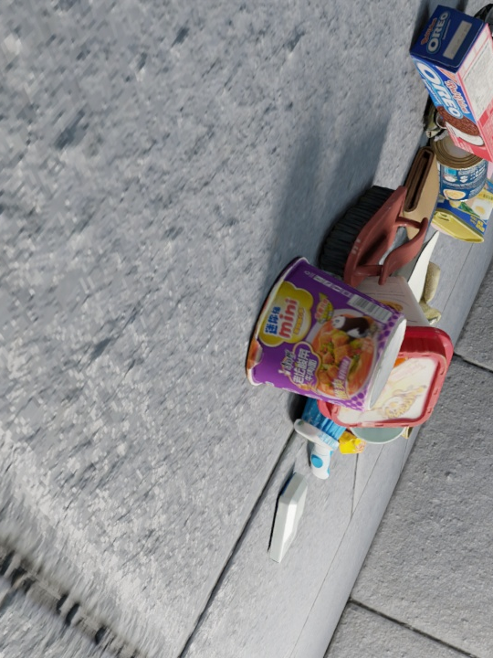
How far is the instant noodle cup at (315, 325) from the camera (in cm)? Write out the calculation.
Edges: (259, 313), (391, 371)
Physical size across the line of sight ~ 11.5 cm
Apparent size = sqrt((391 - 259)**2 + (371 - 313)**2) = 144 px
Focal length ~ 840 px
Distance = focal length * physical size / apparent size = 840 * 11.5 / 144 = 67.1 cm
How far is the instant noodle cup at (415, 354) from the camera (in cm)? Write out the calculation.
Edges: (402, 277), (348, 427)
Physical size across the line of sight ~ 15.1 cm
Apparent size = sqrt((402 - 348)**2 + (427 - 277)**2) = 159 px
Distance = focal length * physical size / apparent size = 840 * 15.1 / 159 = 79.8 cm
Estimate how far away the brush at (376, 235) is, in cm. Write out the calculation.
Edges: (320, 268), (405, 187)
Physical size across the line of sight ~ 10.8 cm
Apparent size = sqrt((405 - 320)**2 + (268 - 187)**2) = 117 px
Distance = focal length * physical size / apparent size = 840 * 10.8 / 117 = 77.5 cm
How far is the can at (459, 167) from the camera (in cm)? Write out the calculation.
Edges: (447, 133), (447, 200)
Physical size across the line of sight ~ 8.5 cm
Apparent size = 200 - 133 = 67 px
Distance = focal length * physical size / apparent size = 840 * 8.5 / 67 = 106.6 cm
